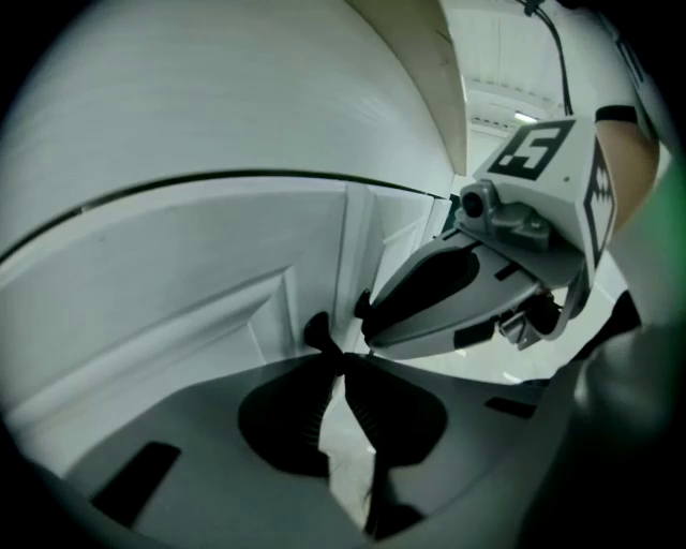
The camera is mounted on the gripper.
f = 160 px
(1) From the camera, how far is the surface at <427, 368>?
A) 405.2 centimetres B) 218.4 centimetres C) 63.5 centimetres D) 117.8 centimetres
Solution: C) 63.5 centimetres
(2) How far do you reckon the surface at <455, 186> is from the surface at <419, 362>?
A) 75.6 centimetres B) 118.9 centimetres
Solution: A) 75.6 centimetres
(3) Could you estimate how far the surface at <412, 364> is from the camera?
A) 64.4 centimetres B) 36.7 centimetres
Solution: A) 64.4 centimetres
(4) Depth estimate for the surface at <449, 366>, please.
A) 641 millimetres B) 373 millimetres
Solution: A) 641 millimetres
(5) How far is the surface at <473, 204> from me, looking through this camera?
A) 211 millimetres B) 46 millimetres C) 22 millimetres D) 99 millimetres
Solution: D) 99 millimetres
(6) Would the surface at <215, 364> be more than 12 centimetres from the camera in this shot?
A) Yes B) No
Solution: B) No
